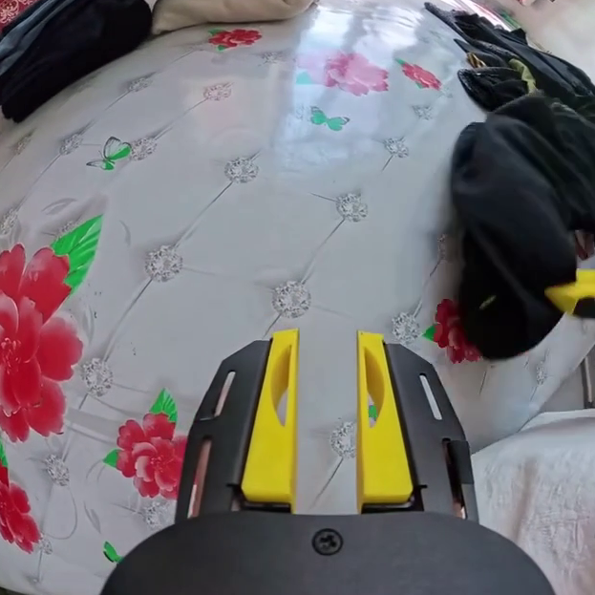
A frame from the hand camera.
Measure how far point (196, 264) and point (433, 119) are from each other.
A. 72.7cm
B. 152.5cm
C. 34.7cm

C

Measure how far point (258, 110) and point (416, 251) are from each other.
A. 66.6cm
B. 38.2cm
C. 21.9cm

C

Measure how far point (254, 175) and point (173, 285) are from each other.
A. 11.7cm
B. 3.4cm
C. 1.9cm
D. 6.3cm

A

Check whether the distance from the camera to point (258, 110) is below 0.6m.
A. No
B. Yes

B

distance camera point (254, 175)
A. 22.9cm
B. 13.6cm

A

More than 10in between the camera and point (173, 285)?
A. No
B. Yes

A

